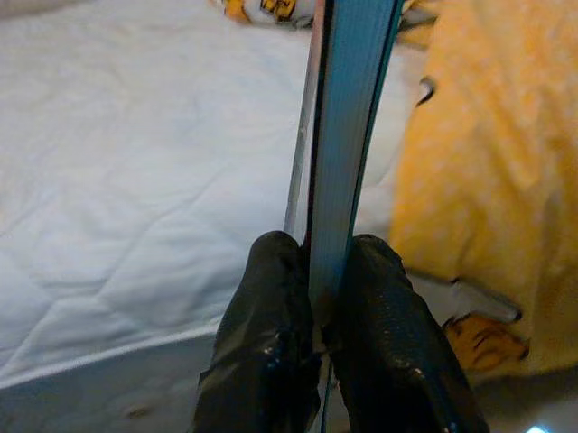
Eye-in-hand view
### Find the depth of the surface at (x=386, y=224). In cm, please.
35.7cm.

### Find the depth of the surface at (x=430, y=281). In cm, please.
36.5cm.

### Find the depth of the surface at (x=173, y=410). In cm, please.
43.5cm.

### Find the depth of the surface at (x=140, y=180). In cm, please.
40.1cm.

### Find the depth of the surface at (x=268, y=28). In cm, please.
67.5cm.

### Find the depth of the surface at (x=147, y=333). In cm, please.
34.8cm.

